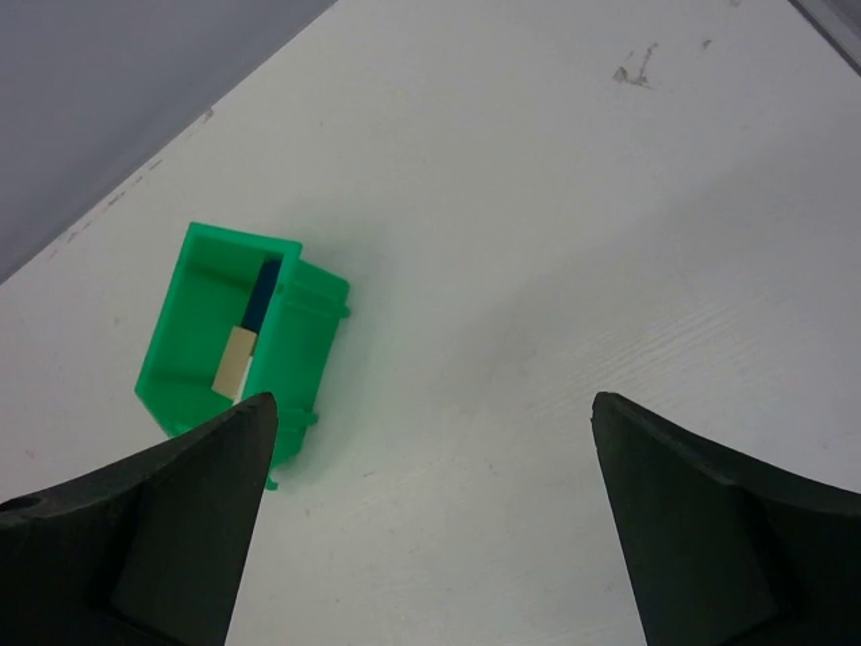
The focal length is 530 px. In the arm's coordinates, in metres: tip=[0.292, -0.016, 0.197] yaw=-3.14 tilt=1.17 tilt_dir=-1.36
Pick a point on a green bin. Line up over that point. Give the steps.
Green bin: at (219, 261)
Where the gripper would land: (584, 433)
Error right in the picture ≈ -0.260 m
Error up in the picture ≈ 0.134 m
Picture right, in the arm's axes = (cos(yaw), sin(yaw)) = (cos(-3.14), sin(-3.14)) = (-1.000, -0.002)
Picture up, in the arm's axes = (-sin(yaw), cos(yaw)) = (0.002, -1.000)
Move = error right * picture right + error up * picture up = -0.260 * (-1.000, -0.002) + 0.134 * (0.002, -1.000) = (0.260, -0.133) m
Target = tip + move = (0.292, -0.016) + (0.260, -0.133) = (0.552, -0.149) m
Length of the move = sqrt(0.260^2 + (-0.133)^2) = 0.292 m
Lined up before the move (within 0.02 m)? 0.292 >= 0.02, so no
